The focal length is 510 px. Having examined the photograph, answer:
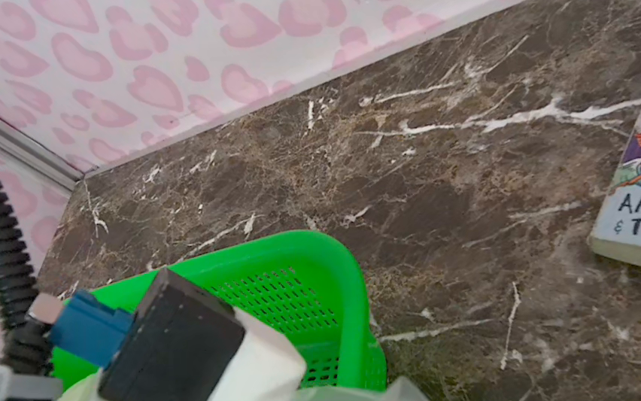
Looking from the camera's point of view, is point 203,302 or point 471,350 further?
point 471,350

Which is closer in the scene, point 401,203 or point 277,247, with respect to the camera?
point 277,247

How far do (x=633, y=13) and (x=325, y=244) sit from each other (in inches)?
11.17

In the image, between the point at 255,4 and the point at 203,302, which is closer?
the point at 203,302

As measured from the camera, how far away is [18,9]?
2.072ft

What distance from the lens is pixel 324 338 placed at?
0.38m

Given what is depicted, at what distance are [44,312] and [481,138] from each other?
0.34m

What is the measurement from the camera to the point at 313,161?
0.52 m

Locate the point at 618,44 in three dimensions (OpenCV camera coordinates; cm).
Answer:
(21.9, -10.6, 36.7)

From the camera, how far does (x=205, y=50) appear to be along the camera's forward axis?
0.62 meters

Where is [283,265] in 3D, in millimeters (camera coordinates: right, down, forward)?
(-23, 42, 337)

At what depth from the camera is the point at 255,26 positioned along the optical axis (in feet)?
1.91

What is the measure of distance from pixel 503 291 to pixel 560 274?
0.122ft

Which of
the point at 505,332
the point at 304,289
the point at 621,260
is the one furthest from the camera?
the point at 304,289

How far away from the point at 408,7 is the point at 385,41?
0.04 m

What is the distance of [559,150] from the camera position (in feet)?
1.16

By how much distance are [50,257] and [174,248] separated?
11.78 inches

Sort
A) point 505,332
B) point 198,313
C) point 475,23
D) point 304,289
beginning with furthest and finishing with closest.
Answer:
point 475,23 > point 304,289 > point 505,332 > point 198,313

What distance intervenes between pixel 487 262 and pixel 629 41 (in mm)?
185

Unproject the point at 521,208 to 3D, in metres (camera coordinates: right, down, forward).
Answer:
(0.143, 0.006, 0.347)

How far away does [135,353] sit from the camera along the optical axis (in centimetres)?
12.4

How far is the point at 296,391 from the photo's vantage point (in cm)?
13.1

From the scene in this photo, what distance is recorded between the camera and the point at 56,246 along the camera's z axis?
2.560 feet
